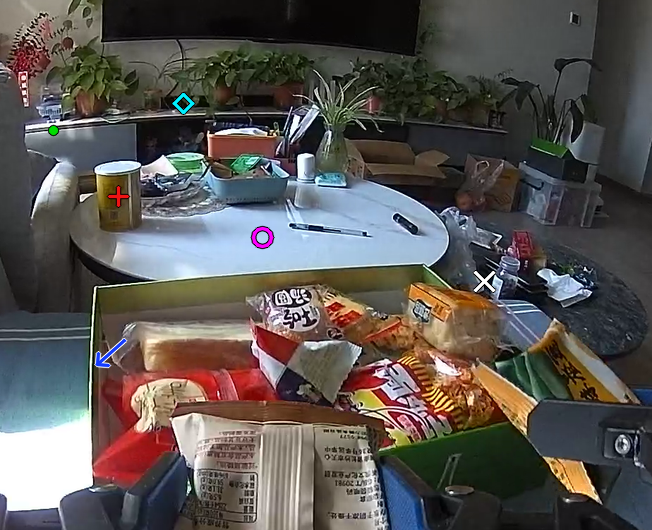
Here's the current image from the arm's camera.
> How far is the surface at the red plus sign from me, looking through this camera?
87.7 centimetres
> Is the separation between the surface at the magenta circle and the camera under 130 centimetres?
Yes
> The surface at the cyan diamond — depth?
230.4 centimetres
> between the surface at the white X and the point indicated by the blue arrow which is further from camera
The surface at the white X
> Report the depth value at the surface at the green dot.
201.4 centimetres
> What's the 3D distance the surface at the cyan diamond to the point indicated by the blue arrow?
223.5 centimetres
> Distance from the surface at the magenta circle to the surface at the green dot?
161.2 centimetres
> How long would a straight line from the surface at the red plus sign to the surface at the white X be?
71.0 centimetres
